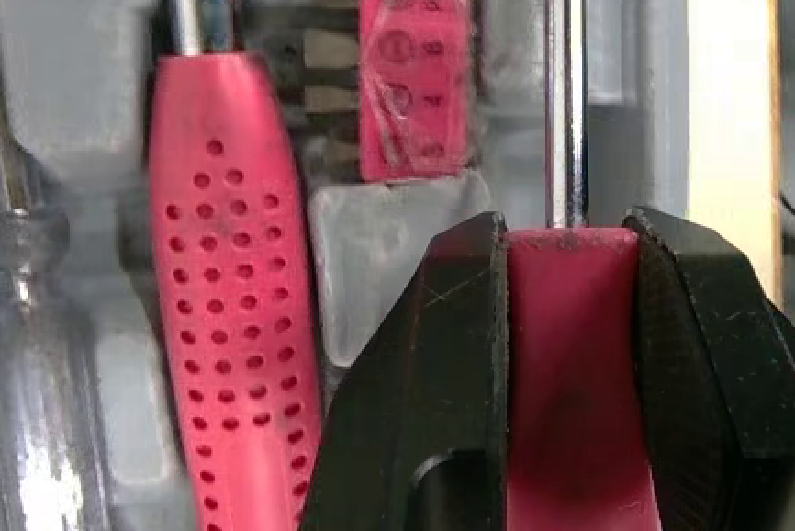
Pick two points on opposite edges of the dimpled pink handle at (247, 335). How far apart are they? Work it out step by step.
Physical span ~ 2.2 cm
Opposite edges: (165, 344), (313, 329)
Span in pixels = sqrt((313 - 165)**2 + (344 - 329)**2) = 149 px
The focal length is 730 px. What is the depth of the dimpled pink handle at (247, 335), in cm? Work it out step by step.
Depth = focal length * physical span / span in pixels = 730 * 2.2 / 149 = 10.8 cm
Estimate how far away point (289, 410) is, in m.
0.12
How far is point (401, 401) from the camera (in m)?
0.06
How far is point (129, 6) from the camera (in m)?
0.10
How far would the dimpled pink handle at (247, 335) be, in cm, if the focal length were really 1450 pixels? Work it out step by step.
Depth = focal length * physical span / span in pixels = 1450 * 2.2 / 149 = 21.4 cm
